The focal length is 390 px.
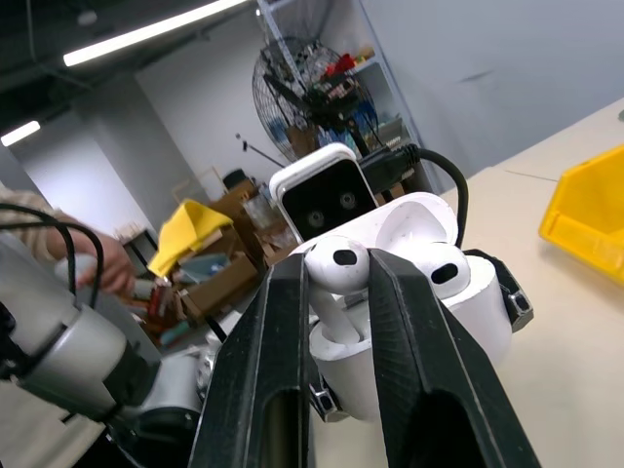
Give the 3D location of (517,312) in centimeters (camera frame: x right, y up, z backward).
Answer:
(6.6, -2.5, -12.1)

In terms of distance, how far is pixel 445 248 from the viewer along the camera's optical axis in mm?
115

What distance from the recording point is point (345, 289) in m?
0.10

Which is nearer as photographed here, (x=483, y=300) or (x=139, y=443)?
(x=483, y=300)

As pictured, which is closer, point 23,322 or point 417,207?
point 417,207

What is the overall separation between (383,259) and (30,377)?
26.4cm

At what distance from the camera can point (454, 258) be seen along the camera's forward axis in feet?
0.36

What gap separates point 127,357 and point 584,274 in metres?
0.38

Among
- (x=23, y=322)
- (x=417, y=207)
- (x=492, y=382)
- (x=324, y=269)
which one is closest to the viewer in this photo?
(x=492, y=382)

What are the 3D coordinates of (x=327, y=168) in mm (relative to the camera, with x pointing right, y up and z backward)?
(10, 33, -190)

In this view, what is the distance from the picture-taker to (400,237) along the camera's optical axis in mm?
145

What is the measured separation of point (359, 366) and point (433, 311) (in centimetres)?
4.6

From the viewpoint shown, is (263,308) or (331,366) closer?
(263,308)

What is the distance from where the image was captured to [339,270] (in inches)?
3.77

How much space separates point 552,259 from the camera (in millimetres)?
369

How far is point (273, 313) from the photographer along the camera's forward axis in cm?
7.0

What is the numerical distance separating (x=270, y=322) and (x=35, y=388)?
0.27 m

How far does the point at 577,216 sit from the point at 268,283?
0.37 meters

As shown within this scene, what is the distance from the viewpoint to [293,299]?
7.4cm

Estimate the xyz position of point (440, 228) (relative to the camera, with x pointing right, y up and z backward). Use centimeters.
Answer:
(4.6, 0.2, -13.4)

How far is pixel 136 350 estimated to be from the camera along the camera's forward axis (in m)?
0.31

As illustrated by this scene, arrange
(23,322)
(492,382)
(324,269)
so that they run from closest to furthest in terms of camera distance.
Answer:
(492,382) < (324,269) < (23,322)
